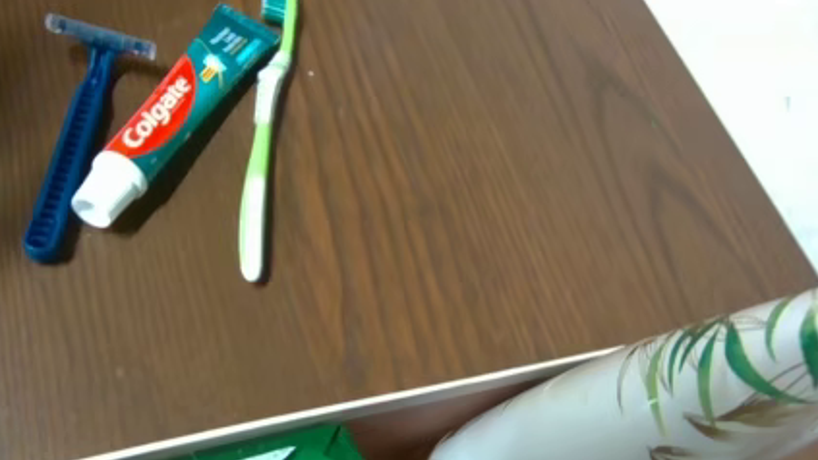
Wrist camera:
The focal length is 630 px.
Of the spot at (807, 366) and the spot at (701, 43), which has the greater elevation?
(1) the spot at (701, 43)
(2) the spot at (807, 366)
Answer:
2
